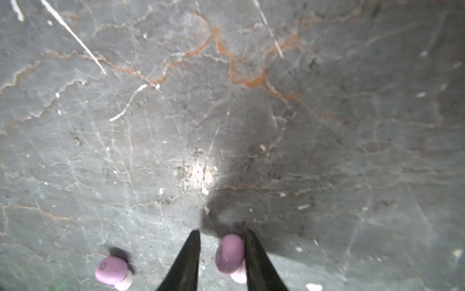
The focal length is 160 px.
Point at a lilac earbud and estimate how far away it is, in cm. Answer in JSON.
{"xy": [113, 274], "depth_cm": 11.8}
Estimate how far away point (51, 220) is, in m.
0.14
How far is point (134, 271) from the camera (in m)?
0.13
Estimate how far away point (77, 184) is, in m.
0.12
